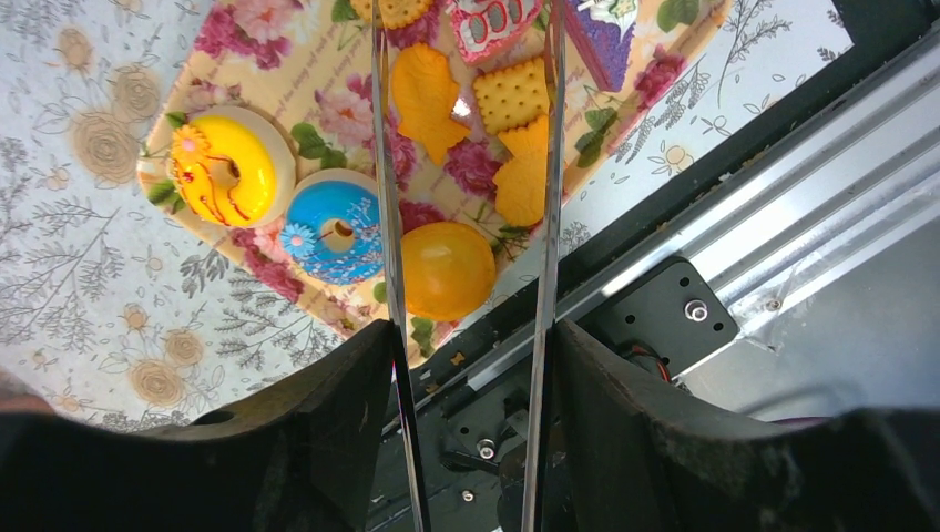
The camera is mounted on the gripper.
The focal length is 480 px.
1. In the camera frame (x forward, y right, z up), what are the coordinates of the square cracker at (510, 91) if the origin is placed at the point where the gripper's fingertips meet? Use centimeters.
(11.0, 2.0, 11.6)
